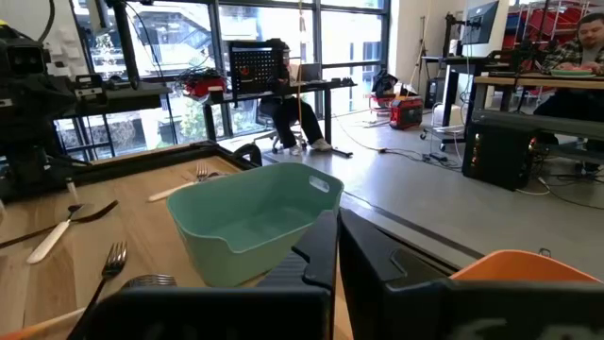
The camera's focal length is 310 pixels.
Relative to the gripper, is the black fork on the left?

yes

would 60 cm of forward travel leave the gripper short of the black fork

no

Vertically, in the gripper's view, how far is the black fork from the jaws' center line? No need to be exact.

19 cm down

